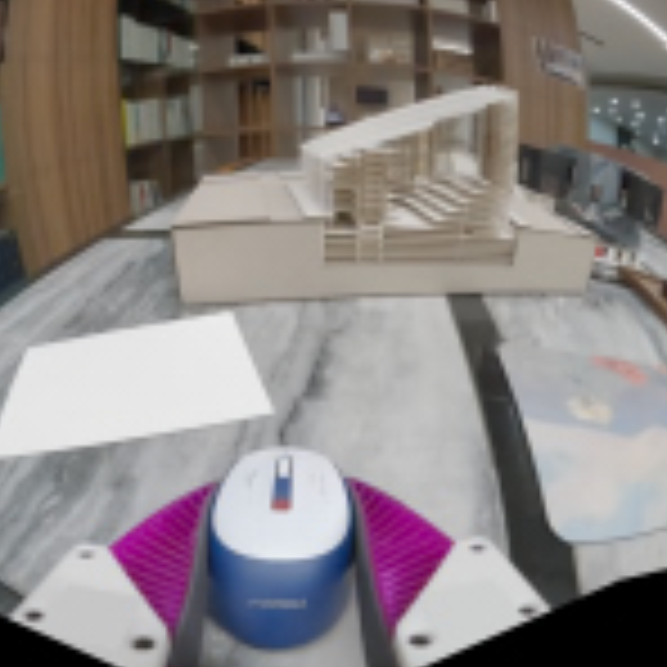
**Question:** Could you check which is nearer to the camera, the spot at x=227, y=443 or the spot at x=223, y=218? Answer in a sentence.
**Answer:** The spot at x=227, y=443 is closer.

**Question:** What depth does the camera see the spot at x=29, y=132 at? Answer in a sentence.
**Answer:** It's roughly 96.2 cm from the lens.

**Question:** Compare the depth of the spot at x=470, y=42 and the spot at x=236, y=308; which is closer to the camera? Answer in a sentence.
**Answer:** The spot at x=236, y=308 is the nearer one.

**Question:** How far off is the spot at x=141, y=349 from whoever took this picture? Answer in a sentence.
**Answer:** The spot at x=141, y=349 sits about 31.1 cm away.

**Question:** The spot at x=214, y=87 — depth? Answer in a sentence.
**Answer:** Its depth is about 263.1 cm.

